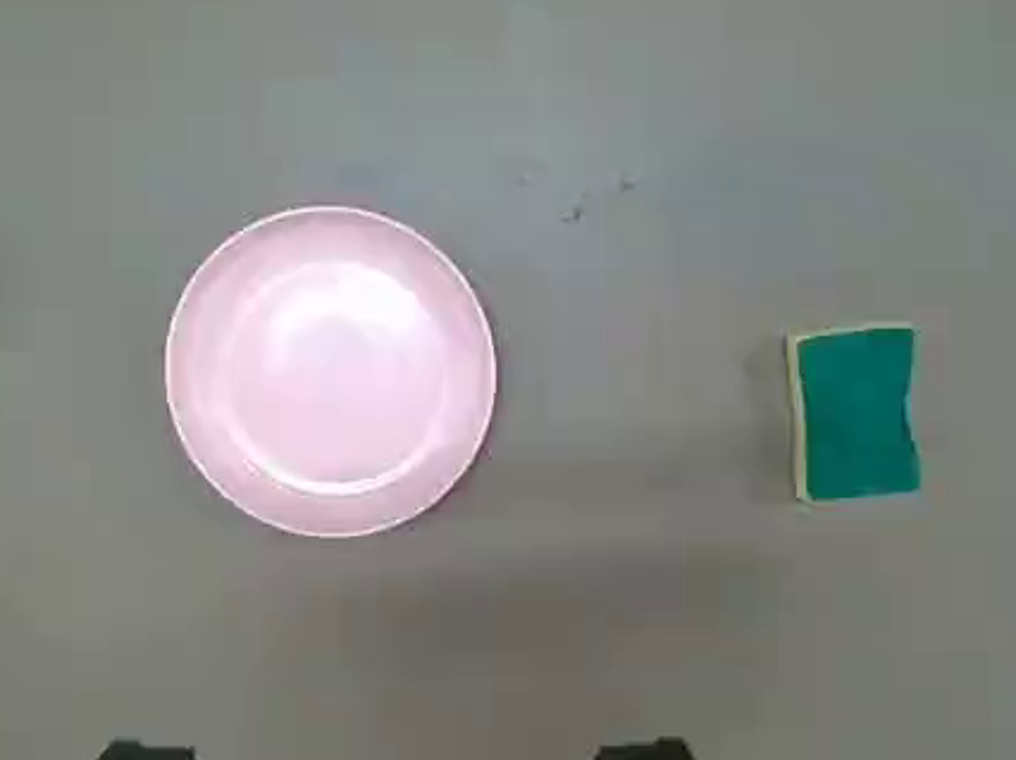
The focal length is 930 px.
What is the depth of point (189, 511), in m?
0.595
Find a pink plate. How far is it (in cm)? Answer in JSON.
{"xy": [327, 339], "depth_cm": 56.9}
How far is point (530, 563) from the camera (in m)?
0.595
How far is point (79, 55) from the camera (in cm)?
54.6
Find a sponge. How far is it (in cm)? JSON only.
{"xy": [852, 441], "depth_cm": 55.3}
